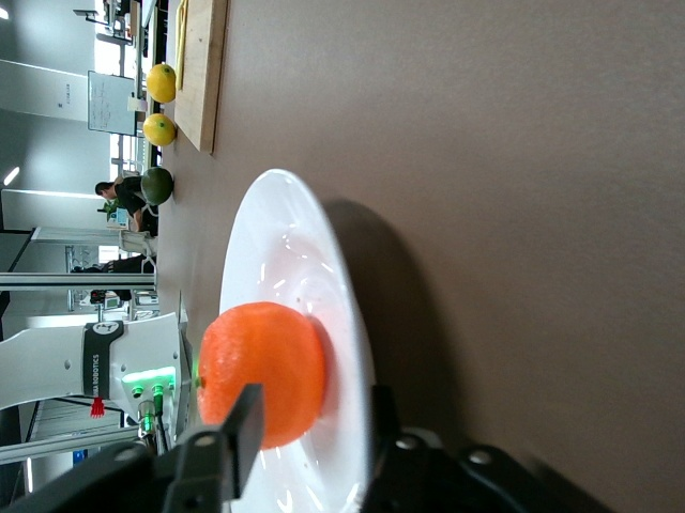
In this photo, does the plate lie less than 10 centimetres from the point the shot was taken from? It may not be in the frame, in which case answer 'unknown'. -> no
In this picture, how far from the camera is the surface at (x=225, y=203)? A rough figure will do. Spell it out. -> forty-six centimetres
